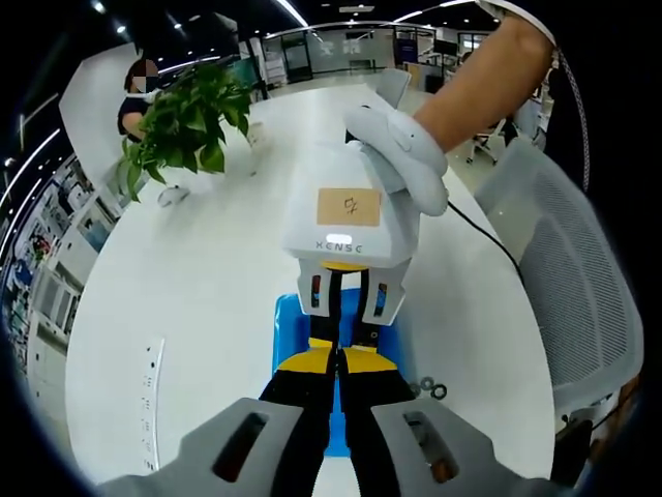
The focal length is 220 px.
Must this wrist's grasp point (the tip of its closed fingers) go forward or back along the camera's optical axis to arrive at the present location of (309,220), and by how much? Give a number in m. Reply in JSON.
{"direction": "back", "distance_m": 0.024}

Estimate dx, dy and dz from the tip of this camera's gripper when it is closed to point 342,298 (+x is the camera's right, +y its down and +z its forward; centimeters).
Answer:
(0.4, -0.6, 11.6)

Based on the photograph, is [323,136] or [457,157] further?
[457,157]

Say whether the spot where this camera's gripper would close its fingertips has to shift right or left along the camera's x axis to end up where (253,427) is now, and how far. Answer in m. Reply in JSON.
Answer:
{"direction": "left", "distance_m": 0.029}

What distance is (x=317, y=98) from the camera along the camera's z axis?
101.5 cm

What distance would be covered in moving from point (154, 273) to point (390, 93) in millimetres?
1159

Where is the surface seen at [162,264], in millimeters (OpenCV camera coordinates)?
(-368, 31, 358)

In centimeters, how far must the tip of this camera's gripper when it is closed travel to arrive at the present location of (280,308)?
12.1

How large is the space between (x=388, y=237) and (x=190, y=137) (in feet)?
1.582

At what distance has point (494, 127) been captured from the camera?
1.403m

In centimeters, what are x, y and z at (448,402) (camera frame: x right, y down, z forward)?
(12.4, 16.8, 17.4)

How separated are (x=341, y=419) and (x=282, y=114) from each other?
111.2cm

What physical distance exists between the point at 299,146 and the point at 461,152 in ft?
6.917

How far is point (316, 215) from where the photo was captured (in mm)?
91

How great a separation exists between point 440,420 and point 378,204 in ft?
0.269

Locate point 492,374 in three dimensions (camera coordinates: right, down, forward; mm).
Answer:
(188, 149, 180)

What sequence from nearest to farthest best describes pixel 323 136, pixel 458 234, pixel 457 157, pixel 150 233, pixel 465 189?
pixel 458 234
pixel 465 189
pixel 150 233
pixel 323 136
pixel 457 157

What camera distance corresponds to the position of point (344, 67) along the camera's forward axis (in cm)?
457.0

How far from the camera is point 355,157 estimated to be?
0.298 ft

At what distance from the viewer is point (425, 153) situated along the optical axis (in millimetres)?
76

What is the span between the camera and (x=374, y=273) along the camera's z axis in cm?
15.7

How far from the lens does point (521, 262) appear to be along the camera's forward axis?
28.6cm

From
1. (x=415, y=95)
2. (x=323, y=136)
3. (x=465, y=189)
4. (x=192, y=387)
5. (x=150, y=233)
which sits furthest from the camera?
(x=415, y=95)

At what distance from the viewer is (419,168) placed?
79 mm

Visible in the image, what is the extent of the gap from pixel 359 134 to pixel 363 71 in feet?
22.355

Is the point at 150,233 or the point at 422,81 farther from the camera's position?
the point at 422,81

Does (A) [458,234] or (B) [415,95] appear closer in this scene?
(A) [458,234]
